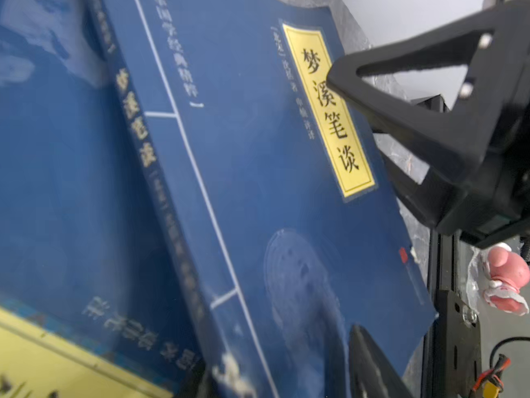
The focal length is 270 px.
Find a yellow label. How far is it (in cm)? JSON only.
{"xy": [305, 40], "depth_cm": 15.2}
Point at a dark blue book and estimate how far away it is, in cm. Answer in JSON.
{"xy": [262, 164], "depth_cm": 10.2}
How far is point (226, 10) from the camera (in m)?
0.116
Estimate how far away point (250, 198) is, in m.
0.093
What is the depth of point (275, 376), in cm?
7.8
